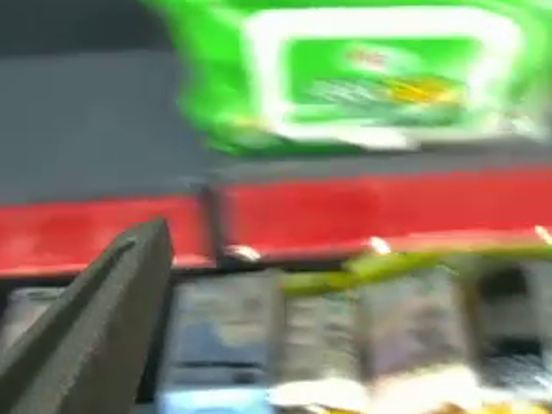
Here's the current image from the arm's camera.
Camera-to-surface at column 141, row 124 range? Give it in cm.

The depth is 38.9 cm.

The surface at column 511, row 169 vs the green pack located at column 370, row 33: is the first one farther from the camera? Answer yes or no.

yes

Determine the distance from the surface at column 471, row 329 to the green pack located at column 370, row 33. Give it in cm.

About 46.2 cm, straight-line.

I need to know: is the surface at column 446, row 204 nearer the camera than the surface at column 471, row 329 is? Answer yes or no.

yes

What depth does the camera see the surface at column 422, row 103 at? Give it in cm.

Close to 30.2 cm.

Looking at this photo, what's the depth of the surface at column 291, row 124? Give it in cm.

Roughly 32.0 cm from the viewpoint.

